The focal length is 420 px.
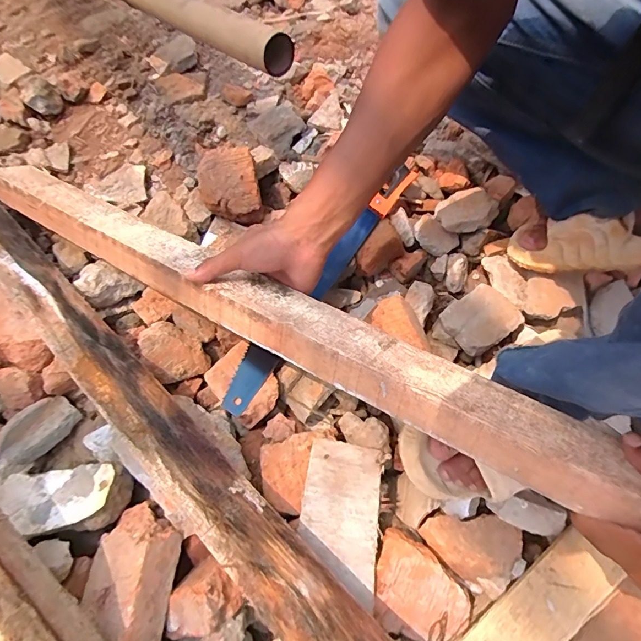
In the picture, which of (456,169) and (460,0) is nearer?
(460,0)

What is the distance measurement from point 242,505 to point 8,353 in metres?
0.342

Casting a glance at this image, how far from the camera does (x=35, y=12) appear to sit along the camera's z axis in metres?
0.834

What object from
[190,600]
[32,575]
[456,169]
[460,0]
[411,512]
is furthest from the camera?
[456,169]

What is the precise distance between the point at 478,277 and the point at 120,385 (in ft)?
1.578

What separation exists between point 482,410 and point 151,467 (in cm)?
30.0

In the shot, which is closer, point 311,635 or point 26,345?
point 311,635

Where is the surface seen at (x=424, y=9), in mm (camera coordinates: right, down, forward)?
(91, -273, 343)

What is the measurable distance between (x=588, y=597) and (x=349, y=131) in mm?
497

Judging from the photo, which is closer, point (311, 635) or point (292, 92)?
point (311, 635)

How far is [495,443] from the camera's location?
12.19 inches

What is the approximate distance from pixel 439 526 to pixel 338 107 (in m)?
0.637

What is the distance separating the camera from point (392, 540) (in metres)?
0.423

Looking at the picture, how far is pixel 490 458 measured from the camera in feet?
1.050

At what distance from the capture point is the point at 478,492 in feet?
1.413

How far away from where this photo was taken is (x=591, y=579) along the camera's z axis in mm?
407

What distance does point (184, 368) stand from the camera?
20.32 inches

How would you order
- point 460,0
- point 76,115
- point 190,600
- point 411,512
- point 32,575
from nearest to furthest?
point 460,0
point 32,575
point 190,600
point 411,512
point 76,115

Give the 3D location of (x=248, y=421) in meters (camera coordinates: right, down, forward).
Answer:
(-0.081, 0.113, 0.490)

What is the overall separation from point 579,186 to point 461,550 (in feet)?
1.467

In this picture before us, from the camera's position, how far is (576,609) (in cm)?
39.8

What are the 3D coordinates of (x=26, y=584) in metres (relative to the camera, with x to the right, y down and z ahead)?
(-0.229, 0.205, 0.353)

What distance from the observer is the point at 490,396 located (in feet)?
1.088
